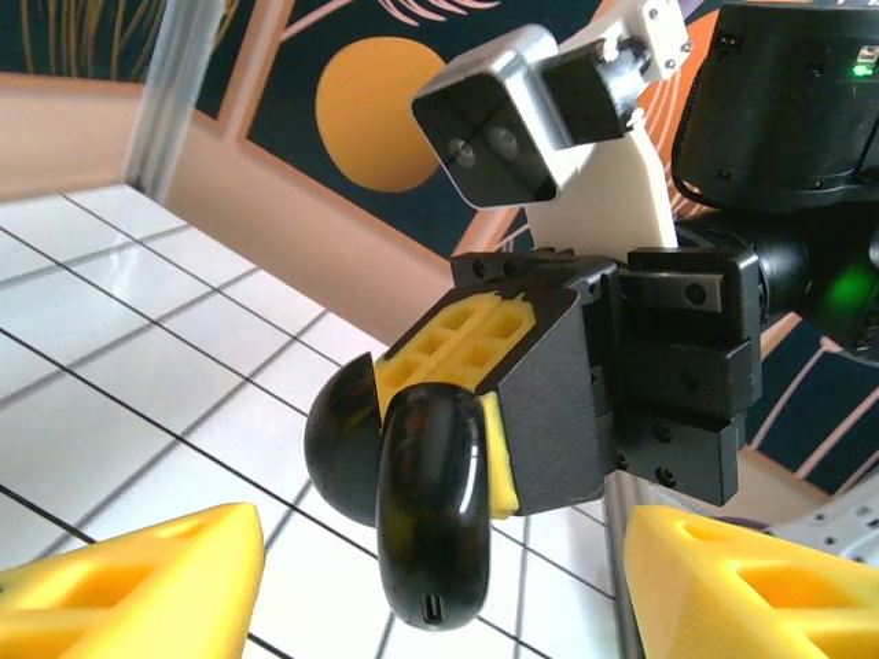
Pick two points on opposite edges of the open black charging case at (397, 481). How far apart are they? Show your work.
Actual size ≈ 3.9 cm
Endpoints: (393, 397), (406, 622)
Apparent size = √((406 - 393)² + (622 - 397)²) = 225 px
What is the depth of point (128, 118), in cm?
66.2
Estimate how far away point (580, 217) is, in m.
0.173
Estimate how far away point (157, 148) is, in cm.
70.1
